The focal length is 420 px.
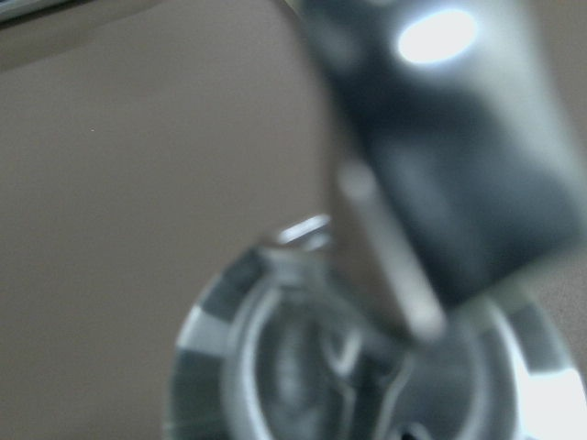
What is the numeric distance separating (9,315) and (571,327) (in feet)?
1.001

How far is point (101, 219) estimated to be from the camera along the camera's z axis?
0.839 feet

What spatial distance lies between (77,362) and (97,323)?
21 millimetres

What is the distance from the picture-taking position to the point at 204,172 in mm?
271

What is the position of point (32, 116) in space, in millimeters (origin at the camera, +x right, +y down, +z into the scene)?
(-179, -70, 289)

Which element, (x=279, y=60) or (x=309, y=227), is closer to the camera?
(x=309, y=227)

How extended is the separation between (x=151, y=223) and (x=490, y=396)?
202 millimetres

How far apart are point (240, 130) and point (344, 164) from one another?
0.074 m

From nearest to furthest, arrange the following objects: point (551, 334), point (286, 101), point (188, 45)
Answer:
point (551, 334) → point (286, 101) → point (188, 45)

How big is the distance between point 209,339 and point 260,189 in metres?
0.096

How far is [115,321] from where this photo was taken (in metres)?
0.229

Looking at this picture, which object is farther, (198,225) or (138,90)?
(138,90)

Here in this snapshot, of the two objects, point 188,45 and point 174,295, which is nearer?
point 174,295

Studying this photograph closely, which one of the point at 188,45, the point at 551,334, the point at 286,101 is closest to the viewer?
the point at 551,334

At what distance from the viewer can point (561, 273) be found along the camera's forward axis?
0.796ft

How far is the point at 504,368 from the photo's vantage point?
205 millimetres

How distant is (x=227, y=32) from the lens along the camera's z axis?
0.327 metres

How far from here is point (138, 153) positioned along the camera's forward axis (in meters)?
0.277

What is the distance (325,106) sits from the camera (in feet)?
0.978

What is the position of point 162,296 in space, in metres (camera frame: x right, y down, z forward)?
(-0.073, 0.043, 0.235)

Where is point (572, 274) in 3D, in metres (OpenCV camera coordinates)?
(0.159, 0.032, 0.242)

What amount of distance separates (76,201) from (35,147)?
5.4 centimetres

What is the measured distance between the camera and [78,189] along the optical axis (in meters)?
0.265
